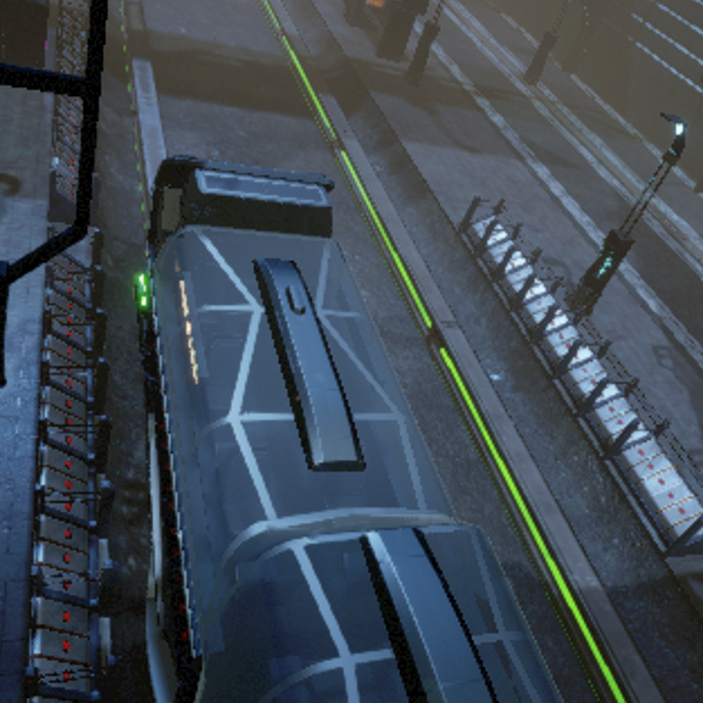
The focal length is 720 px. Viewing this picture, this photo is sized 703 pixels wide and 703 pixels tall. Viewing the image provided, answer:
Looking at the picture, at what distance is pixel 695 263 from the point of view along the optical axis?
961 inches

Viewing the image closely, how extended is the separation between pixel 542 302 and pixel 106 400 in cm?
1094

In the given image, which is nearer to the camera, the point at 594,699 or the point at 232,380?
the point at 232,380

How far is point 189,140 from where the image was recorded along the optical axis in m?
22.5

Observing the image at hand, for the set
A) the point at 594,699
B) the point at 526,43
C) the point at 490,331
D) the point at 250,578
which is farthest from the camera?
the point at 526,43

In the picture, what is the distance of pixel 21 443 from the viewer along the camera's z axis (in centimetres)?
1147

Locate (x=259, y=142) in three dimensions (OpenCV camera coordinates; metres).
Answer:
(-3.05, -7.01, 23.80)

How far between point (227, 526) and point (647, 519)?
9736 mm

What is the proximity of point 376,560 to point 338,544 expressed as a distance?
2.92m

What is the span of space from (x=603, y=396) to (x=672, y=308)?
7.07 m

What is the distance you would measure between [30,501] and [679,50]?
32662 mm

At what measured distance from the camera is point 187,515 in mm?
7552

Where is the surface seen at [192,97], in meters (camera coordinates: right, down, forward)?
(-5.51, -8.86, 24.78)

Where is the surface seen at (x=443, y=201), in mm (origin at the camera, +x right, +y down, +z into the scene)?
(2894, -4731, 22206)

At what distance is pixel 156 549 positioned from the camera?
9327 millimetres

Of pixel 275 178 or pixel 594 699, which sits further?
pixel 594 699

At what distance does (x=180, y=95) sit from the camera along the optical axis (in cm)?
2466

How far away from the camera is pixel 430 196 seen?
2252cm

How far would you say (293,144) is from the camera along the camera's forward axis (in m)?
24.4

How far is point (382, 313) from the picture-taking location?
18776mm

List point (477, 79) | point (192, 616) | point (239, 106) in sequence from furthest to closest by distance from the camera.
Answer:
point (477, 79) → point (239, 106) → point (192, 616)

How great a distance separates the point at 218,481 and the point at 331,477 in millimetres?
1402

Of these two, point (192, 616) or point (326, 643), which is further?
point (326, 643)
